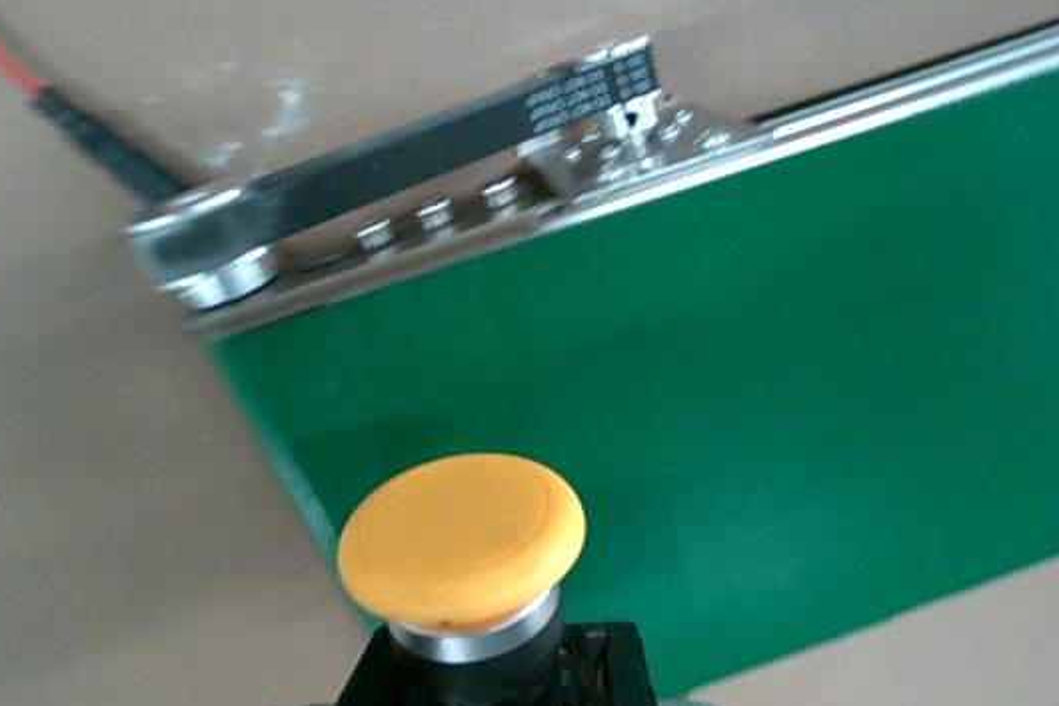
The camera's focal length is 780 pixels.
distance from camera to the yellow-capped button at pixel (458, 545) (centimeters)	12
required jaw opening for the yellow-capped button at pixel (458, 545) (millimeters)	37
